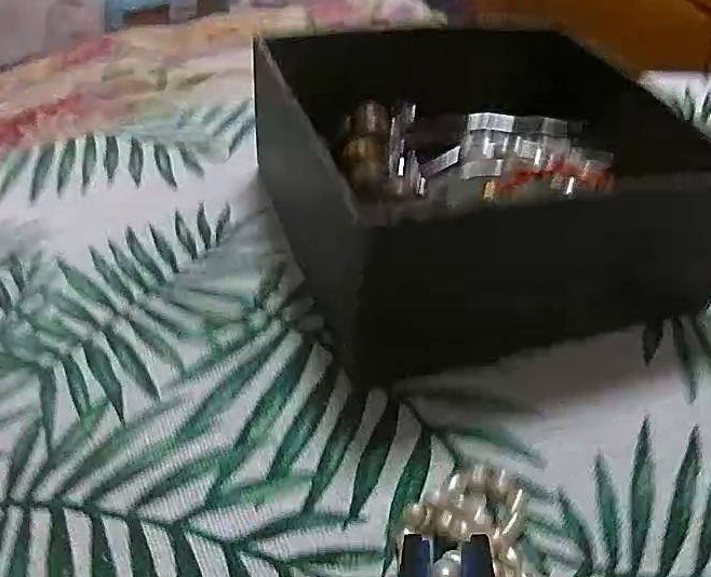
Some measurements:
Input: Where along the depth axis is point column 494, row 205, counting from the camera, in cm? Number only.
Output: 14.7
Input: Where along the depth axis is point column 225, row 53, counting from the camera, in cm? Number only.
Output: 118.8
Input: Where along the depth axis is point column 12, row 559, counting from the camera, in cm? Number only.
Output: 13.6
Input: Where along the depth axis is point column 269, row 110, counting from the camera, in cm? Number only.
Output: 21.5
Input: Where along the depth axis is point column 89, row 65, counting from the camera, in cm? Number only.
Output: 116.4
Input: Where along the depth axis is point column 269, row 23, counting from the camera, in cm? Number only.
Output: 129.6
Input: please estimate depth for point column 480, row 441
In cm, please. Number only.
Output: 16.6
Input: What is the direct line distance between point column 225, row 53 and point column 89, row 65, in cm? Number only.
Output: 26.7
